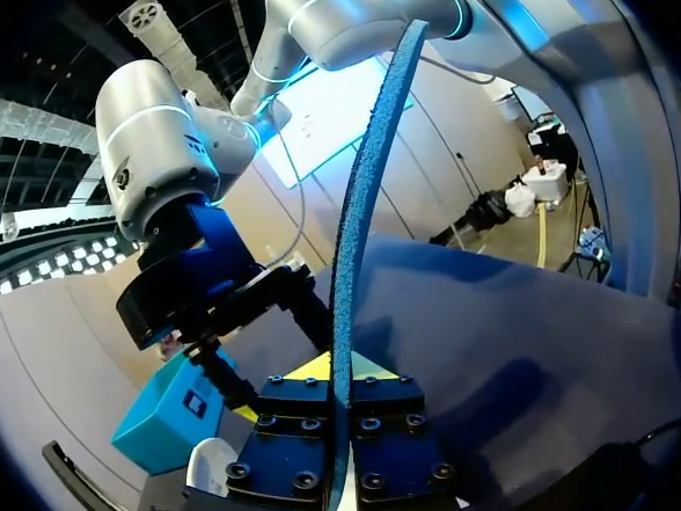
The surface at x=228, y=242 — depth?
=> 15.9 cm
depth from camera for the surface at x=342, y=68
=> 26.1 cm
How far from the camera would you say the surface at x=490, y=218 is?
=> 188.5 cm
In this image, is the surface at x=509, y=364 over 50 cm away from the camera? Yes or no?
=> no
